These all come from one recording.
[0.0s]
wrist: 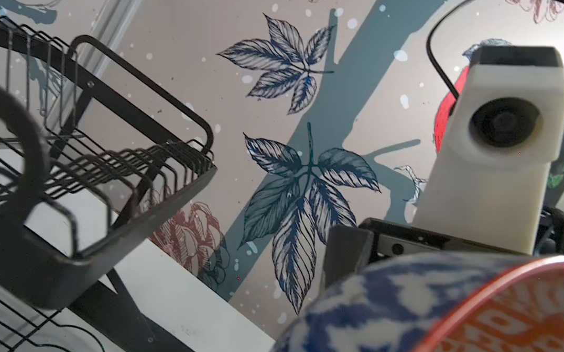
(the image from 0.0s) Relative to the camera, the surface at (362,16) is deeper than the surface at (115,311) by 0.308m.
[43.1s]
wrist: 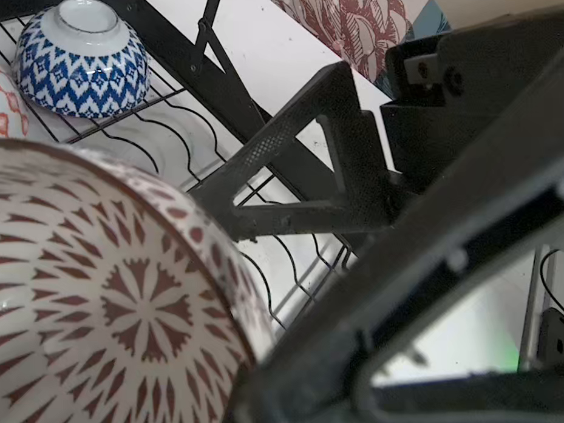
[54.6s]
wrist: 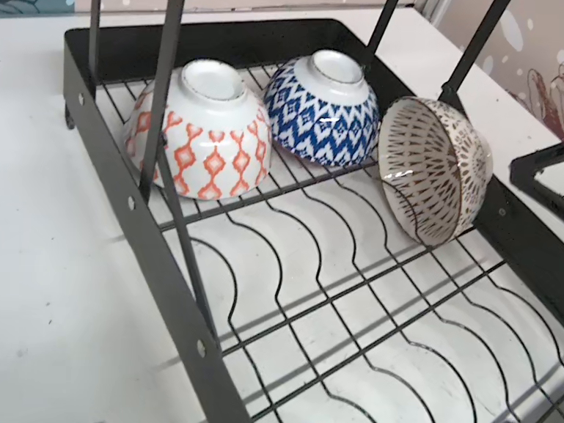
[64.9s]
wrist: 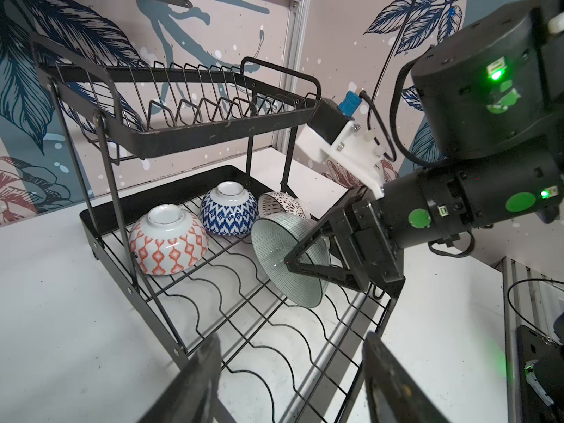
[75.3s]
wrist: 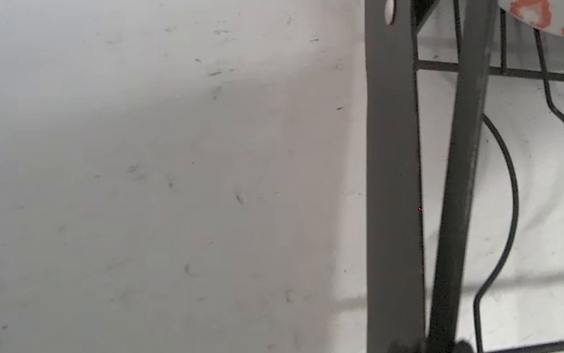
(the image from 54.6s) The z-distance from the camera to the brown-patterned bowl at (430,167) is 0.398m.
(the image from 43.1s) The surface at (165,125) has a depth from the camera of 0.374m.
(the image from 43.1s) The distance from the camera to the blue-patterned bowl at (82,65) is 0.313m.
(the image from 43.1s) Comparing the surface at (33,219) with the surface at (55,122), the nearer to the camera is the surface at (33,219).
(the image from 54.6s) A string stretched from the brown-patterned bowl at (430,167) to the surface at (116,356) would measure 0.264m.
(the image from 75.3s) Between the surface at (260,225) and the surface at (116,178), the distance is 0.044m.
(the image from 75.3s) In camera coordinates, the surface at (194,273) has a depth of 0.157m.
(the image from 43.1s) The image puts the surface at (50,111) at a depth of 0.333m.
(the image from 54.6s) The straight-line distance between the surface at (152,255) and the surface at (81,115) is 0.136m.
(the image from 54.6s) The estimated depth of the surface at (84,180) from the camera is 0.370m.
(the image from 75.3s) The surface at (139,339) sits 0.154m from the camera.
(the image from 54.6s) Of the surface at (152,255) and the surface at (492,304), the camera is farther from the surface at (492,304).
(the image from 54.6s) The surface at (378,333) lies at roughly 0.336m from the camera.
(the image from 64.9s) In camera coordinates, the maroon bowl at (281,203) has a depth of 0.365m.
